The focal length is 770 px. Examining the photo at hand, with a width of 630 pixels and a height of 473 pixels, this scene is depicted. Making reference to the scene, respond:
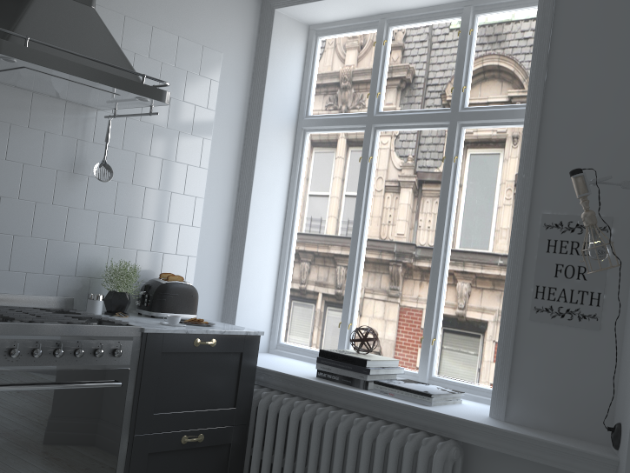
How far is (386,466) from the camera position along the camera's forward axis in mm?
3448

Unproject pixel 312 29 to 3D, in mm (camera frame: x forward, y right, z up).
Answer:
(4790, -14, 1277)

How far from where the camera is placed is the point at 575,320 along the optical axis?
10.2 ft

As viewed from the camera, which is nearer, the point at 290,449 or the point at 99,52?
the point at 99,52

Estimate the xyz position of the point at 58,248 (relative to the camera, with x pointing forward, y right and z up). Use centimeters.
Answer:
(378, -124, -6)

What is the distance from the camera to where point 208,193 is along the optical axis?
443 cm

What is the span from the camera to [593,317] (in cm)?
305

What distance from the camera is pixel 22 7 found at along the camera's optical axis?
3.21 meters

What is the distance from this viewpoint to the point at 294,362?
174 inches

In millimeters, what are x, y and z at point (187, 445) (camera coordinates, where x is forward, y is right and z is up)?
(3640, -601, -985)

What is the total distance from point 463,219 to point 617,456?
1511mm

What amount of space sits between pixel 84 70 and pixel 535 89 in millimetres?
1907

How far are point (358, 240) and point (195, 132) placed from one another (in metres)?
1.09

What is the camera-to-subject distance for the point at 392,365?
3.84m

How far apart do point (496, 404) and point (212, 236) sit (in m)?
1.95

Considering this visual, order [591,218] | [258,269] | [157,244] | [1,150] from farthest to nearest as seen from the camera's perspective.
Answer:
[258,269]
[157,244]
[1,150]
[591,218]

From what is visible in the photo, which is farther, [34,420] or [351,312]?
[351,312]

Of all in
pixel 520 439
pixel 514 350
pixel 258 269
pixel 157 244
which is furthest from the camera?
pixel 258 269

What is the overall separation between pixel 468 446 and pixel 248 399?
45.5 inches

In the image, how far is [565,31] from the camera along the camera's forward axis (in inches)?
129

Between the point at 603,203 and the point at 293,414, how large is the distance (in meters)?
1.76

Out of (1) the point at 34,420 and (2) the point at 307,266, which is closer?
(1) the point at 34,420

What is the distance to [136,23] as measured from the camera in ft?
13.2
